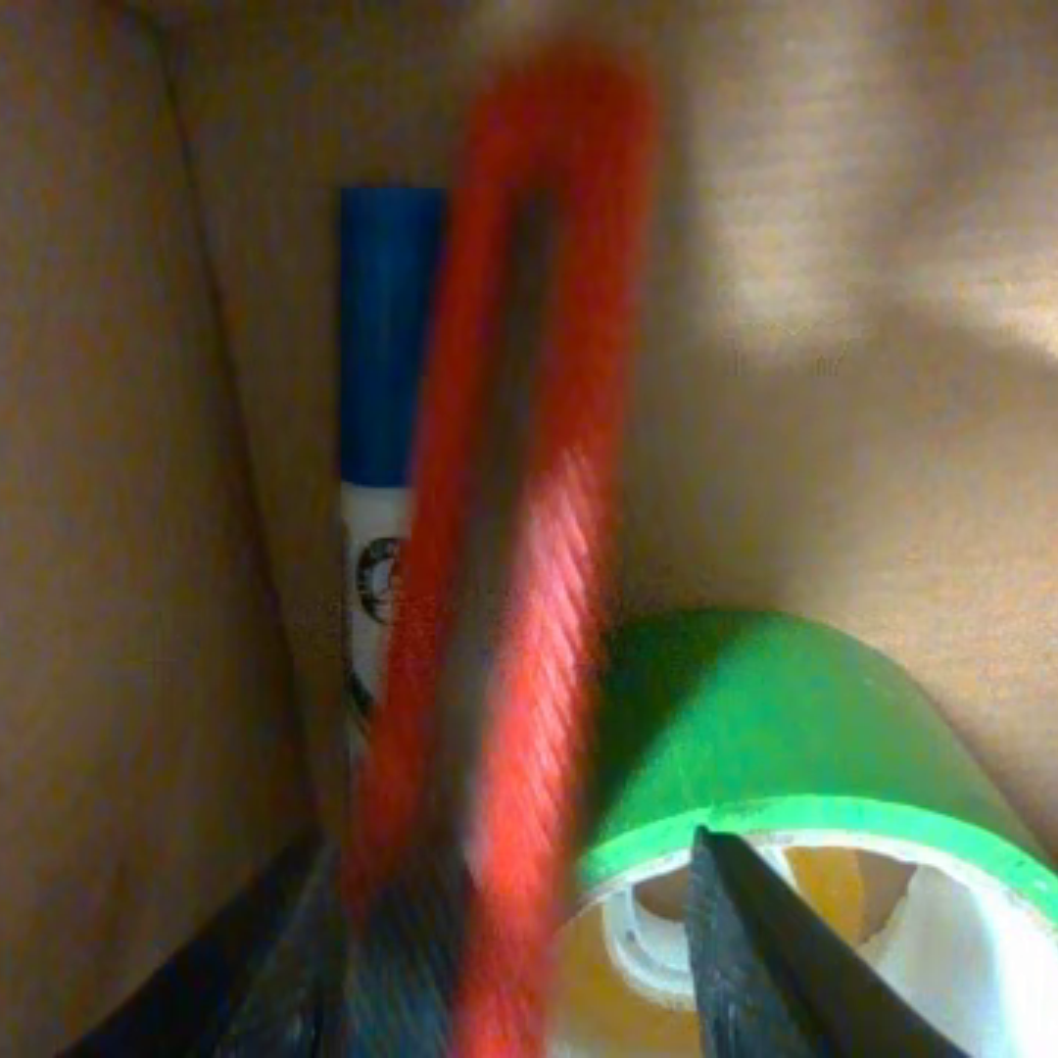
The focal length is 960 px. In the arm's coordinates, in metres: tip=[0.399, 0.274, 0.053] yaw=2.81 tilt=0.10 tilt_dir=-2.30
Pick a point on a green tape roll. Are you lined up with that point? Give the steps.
Green tape roll: pixel (774, 739)
Going straight down, the gripper lands at: (518, 875)
Gap right in the image ≈ 0.032 m
Gap up in the image ≈ 0.003 m
Image right, in the arm's axes = (cos(yaw), sin(yaw)) = (cos(2.81), sin(2.81)) = (-0.946, 0.326)
Image up, in the arm's axes = (-sin(yaw), cos(yaw)) = (-0.326, -0.946)
Move = gap right · image right + gap up · image up = 0.032 · (-0.946, 0.326) + 0.003 · (-0.326, -0.946) = (-0.031, 0.008) m
Target = tip + move = (0.399, 0.274) + (-0.031, 0.008) = (0.368, 0.282) m
Distance to move = √((-0.031)² + 0.008²) = 0.032 m
Lined up (within 0.02 m)? 0.032 ≥ 0.02, so no
